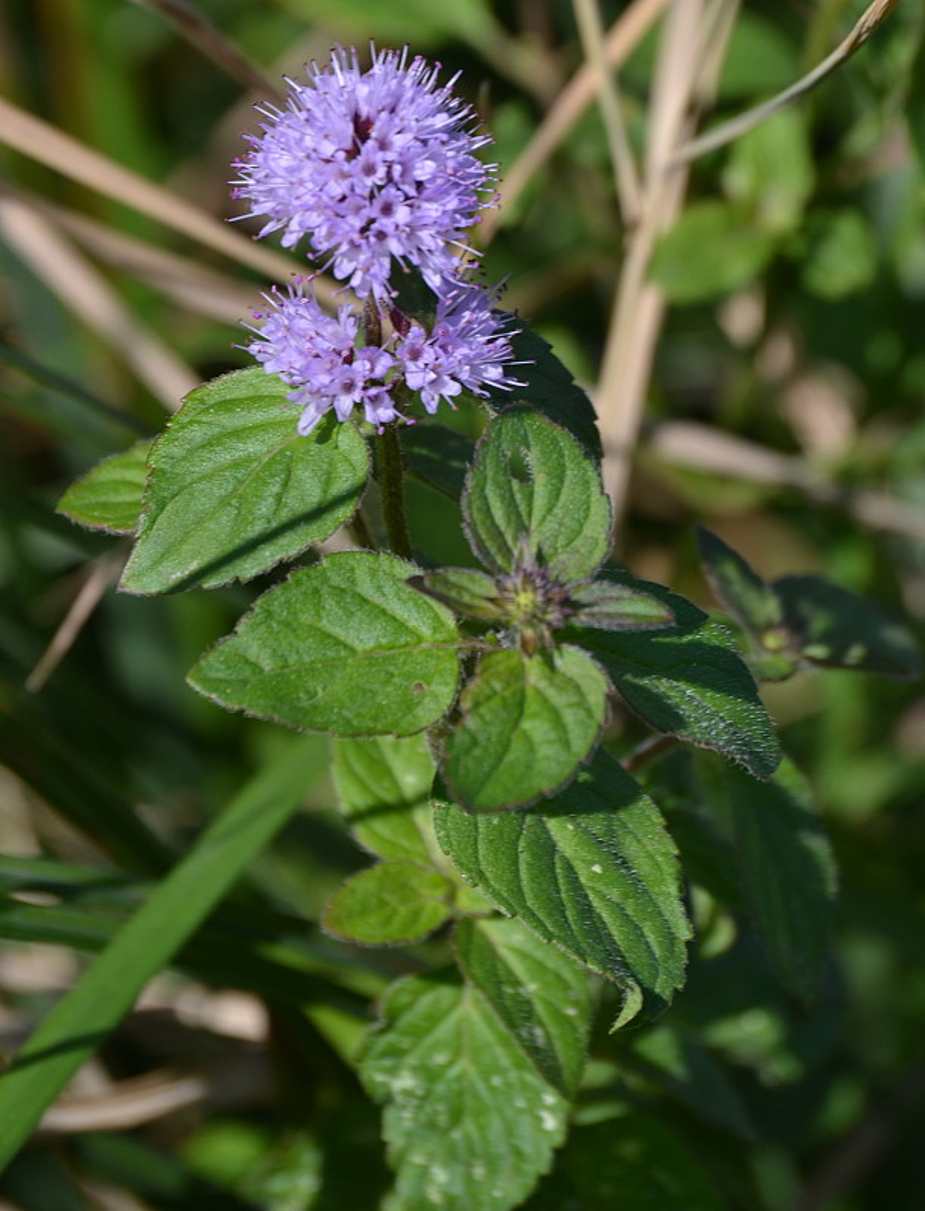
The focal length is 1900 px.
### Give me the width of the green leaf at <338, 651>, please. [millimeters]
15mm

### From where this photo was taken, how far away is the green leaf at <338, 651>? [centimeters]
16cm

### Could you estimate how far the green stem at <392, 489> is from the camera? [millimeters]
165mm

